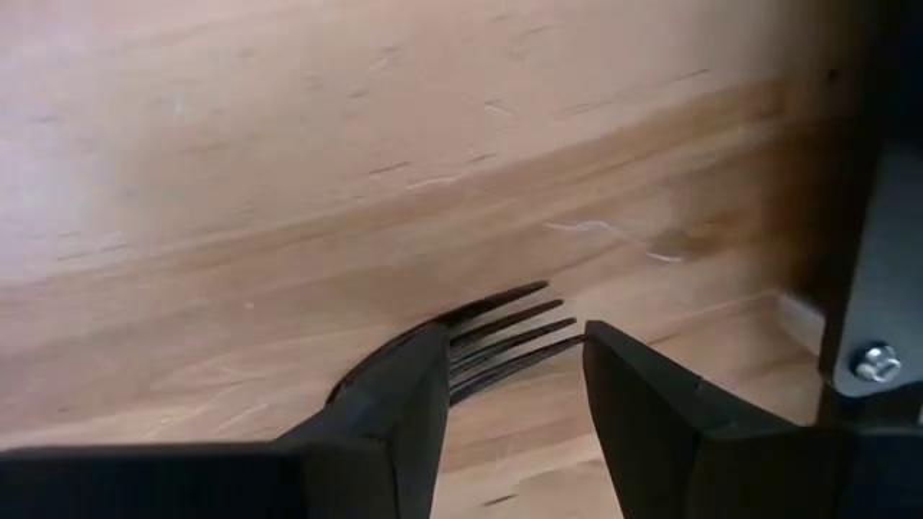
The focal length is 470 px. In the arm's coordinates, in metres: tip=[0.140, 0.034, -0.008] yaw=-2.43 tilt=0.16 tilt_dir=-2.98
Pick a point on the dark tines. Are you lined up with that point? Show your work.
Dark tines: pixel (508, 320)
Spot straight below the gripper: (509, 320)
Offset right in the picture ~ 0.000 m
Offset up in the picture ~ 0.000 m
Picture right, in the arm's axes = (cos(yaw), sin(yaw)) = (cos(-2.43), sin(-2.43)) = (-0.757, -0.653)
Picture up, in the arm's axes = (-sin(yaw), cos(yaw)) = (0.653, -0.757)
Move = offset right * picture right + offset up * picture up = 0.000 * (-0.757, -0.653) + 0.000 * (0.653, -0.757) = (0.000, 0.000) m
New position = tip + move = (0.140, 0.034) + (0.000, 0.000) = (0.140, 0.034) m
Length of the move = sqrt(0.000**2 + 0.000**2) = 0.000 m
Lined up (within 0.02 m)? 0.000 < 0.02, so yes
